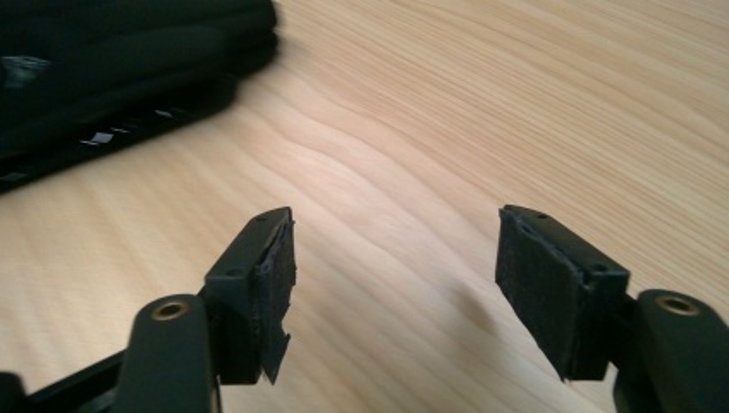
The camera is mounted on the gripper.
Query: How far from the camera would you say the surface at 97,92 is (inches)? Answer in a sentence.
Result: Its depth is about 5.5 inches.
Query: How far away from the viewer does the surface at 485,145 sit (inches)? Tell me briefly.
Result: Somewhere near 5.9 inches.
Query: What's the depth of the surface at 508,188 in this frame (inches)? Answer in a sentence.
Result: It's roughly 5.4 inches from the lens.
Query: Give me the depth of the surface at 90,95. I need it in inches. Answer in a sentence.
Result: The camera is 5.5 inches from the surface at 90,95.
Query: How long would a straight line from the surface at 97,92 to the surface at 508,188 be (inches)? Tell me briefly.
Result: About 6.3 inches apart.
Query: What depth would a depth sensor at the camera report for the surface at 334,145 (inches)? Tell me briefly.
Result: About 5.9 inches.
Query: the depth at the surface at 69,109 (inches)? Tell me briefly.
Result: Around 5.4 inches.
